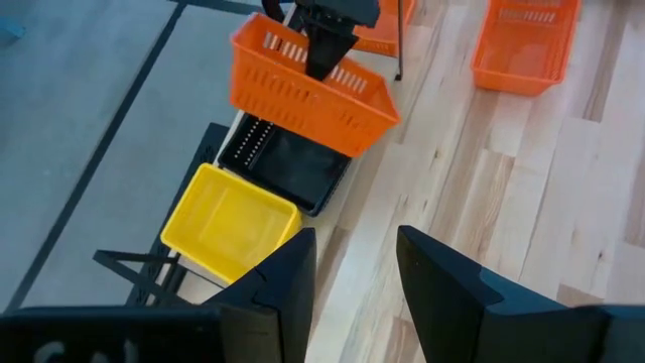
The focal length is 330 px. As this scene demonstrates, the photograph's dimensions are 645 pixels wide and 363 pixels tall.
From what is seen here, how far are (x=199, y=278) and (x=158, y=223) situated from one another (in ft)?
3.907

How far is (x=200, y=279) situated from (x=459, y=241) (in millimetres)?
387

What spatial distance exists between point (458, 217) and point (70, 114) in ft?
7.423

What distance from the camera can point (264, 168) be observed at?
1.623 feet

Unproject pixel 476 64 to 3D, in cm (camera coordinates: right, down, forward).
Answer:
(21.7, -17.4, 46.8)

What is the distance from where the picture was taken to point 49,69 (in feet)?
6.741

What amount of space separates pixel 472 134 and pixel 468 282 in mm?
460

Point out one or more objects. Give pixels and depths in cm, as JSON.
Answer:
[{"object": "carried orange basket", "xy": [313, 86], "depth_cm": 26.0}, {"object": "yellow basket", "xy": [231, 224], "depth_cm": 45.4}, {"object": "black basket", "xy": [287, 165], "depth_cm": 48.8}]

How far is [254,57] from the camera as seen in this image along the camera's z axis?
24.8 centimetres

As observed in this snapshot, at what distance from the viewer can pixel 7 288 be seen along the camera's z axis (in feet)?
5.338

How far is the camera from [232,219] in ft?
1.493

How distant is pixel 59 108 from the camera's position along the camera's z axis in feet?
6.326

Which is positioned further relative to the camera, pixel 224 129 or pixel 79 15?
pixel 79 15

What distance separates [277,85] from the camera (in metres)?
0.264

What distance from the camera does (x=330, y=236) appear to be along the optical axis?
1.580 feet

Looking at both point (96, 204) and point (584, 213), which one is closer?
point (584, 213)

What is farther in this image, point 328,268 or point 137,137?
point 137,137

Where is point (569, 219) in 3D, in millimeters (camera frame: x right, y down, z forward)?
(315, 44, 416)
